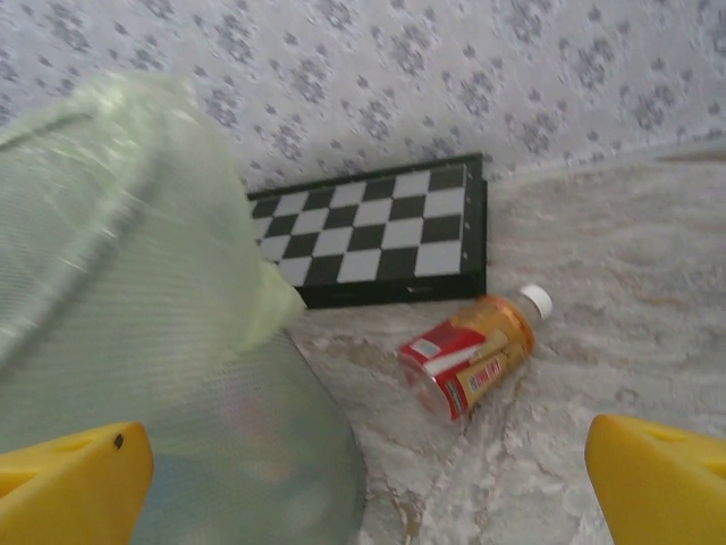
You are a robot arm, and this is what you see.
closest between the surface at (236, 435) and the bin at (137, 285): the bin at (137, 285)
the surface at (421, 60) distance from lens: 45.8 cm
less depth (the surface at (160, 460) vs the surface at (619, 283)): the surface at (160, 460)
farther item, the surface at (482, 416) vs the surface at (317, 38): the surface at (317, 38)
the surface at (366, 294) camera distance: 44.3 cm
